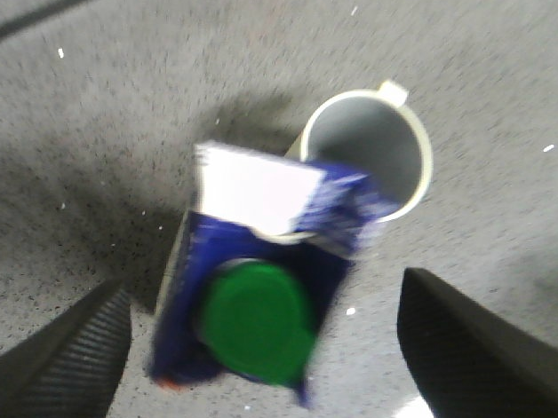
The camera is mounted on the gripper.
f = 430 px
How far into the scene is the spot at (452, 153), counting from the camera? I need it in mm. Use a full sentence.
The z-distance from the camera to the spot at (452, 153) is 380 millimetres.

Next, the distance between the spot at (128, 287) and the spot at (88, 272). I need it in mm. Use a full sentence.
The actual distance between the spot at (128, 287) and the spot at (88, 272) is close to 30 millimetres.

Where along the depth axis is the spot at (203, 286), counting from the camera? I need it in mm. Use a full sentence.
Along the camera's viewing axis, the spot at (203, 286) is 144 millimetres out.

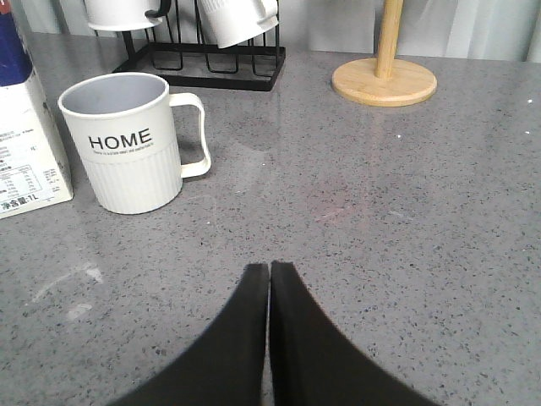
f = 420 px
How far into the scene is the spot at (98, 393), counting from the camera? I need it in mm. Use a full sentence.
The z-distance from the camera to the spot at (98, 393) is 239 millimetres.

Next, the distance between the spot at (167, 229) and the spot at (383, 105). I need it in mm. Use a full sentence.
The actual distance between the spot at (167, 229) and the spot at (383, 105) is close to 308 millimetres.

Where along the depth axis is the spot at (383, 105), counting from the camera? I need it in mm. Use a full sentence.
Along the camera's viewing axis, the spot at (383, 105) is 508 millimetres out.

